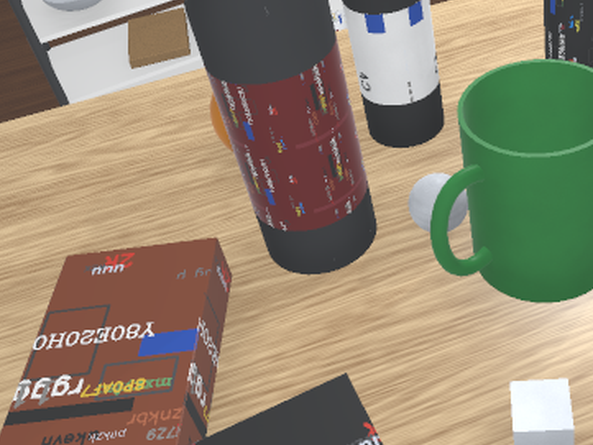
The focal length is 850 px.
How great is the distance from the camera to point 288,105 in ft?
1.533

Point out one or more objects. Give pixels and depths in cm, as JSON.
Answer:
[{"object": "bottle", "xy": [268, 43], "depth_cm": 44.1}, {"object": "mug", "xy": [537, 197], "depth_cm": 43.9}]

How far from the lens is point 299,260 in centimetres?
55.1

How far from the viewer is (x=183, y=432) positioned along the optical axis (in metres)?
0.452

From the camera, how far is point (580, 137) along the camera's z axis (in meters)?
0.502

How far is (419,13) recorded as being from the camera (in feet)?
1.851

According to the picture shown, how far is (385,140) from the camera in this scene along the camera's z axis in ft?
2.081

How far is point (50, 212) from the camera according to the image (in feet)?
2.186

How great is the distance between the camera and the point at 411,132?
622mm
